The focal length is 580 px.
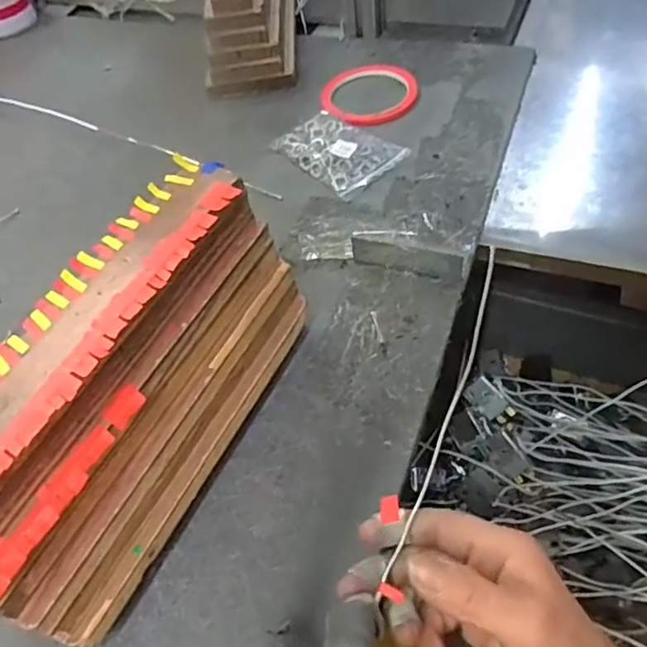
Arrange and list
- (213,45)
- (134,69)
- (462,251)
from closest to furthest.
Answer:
(462,251) < (213,45) < (134,69)

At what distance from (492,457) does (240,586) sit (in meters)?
0.33

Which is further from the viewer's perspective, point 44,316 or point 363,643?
point 44,316

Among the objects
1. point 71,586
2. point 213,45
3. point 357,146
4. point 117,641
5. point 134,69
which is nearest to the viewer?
point 71,586

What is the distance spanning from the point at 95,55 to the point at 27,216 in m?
0.29

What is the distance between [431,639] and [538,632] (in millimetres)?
67

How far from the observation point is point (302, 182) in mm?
525

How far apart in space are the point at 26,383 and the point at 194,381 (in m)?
0.09

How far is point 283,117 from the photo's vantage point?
58.9 cm

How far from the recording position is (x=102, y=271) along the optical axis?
12.18 inches

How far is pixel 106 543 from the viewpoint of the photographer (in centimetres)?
30.4

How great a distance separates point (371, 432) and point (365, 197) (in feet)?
0.72

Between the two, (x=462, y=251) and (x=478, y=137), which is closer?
(x=462, y=251)

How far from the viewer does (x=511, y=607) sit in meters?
0.26

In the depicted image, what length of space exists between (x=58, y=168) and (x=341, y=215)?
0.30 m

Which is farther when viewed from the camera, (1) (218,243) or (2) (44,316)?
(1) (218,243)

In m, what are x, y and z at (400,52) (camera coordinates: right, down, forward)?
(0.082, -0.292, 0.630)

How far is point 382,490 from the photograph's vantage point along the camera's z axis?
35.7cm

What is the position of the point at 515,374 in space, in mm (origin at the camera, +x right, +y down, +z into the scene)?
(254, 67, 773)

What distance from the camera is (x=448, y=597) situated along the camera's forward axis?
0.26 m

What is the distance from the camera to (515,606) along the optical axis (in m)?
0.26

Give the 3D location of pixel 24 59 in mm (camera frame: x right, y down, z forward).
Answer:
(-381, -336, 745)

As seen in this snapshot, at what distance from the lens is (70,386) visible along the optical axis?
26.9cm
